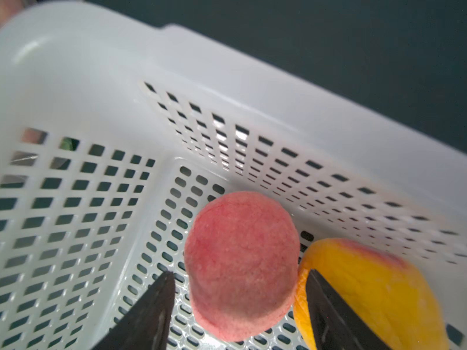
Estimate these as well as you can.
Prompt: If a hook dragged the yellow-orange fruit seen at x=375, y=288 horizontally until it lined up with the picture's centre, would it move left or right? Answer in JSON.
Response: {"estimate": "left"}

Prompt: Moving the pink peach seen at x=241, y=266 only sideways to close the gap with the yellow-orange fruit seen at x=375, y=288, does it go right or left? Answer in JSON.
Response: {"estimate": "right"}

